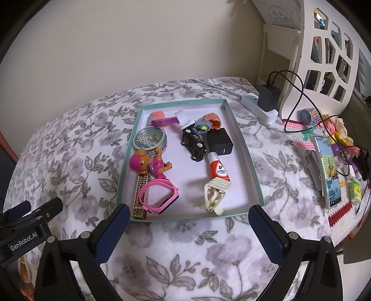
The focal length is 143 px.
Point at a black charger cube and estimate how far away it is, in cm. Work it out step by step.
Pixel: (219, 141)
Opposite edges: (207, 143), (231, 140)
Size in pixels = √((231 - 207)² + (143 - 140)²) = 24 px
True size ≈ 4.7 cm
Depth = focal length × true size / size in pixels = 143 × 4.7 / 24 = 28.0 cm
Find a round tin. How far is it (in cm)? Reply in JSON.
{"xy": [150, 139], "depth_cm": 28.1}
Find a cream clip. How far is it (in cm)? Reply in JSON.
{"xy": [214, 197], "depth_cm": 19.5}
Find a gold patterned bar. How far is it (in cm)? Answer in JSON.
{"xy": [138, 206], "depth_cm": 21.3}
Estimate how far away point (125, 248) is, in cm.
18.7
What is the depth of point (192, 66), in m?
0.482
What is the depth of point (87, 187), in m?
0.258
